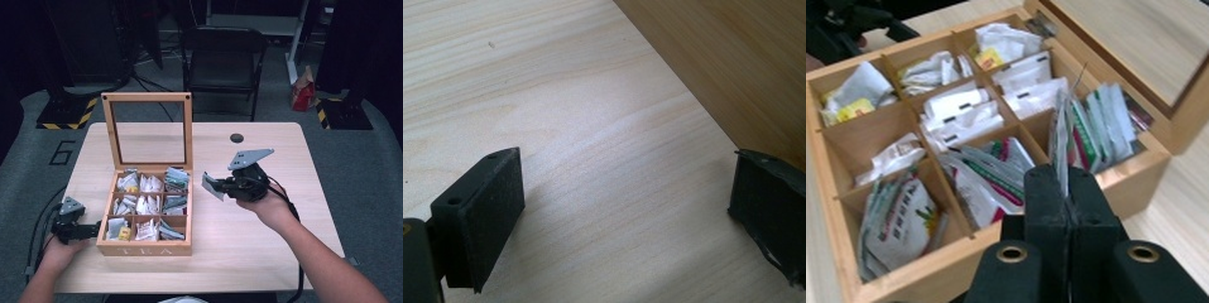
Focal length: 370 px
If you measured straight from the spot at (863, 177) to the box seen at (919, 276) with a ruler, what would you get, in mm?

149 mm.

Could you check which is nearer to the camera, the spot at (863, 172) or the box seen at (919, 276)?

The box seen at (919, 276).

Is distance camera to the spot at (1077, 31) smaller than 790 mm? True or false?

True.

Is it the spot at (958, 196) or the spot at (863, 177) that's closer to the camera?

The spot at (958, 196).

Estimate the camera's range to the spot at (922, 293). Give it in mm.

225 mm.

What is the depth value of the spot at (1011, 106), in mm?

316 mm.

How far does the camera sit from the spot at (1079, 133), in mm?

269 mm.

